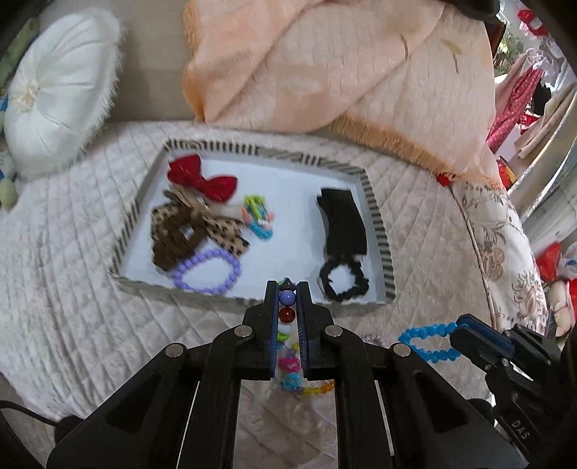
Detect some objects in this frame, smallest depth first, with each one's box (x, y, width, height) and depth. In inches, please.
1. purple beaded bracelet: [172, 249, 69, 46], 9.1 in
2. black scrunchie: [319, 256, 50, 46], 10.2 in
3. red bow: [167, 154, 71, 49], 10.8 in

